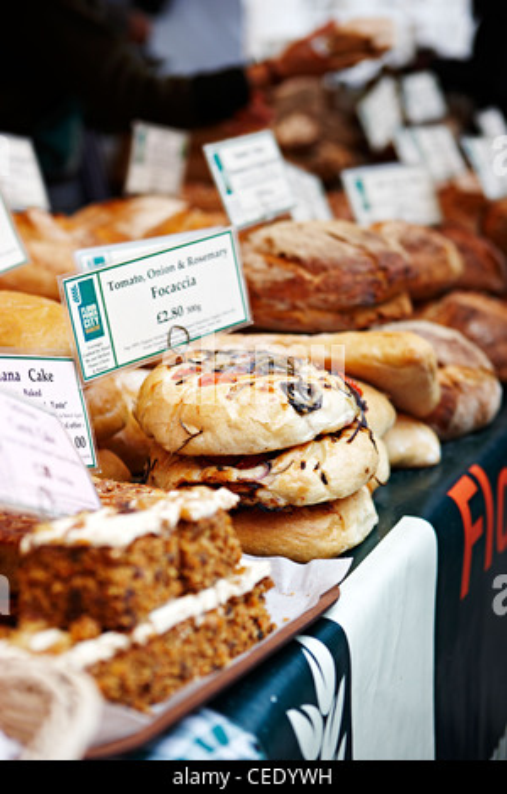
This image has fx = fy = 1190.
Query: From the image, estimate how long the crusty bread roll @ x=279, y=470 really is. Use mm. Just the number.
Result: 174
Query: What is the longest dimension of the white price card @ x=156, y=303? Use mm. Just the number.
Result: 149
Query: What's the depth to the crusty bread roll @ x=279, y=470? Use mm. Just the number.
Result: 893
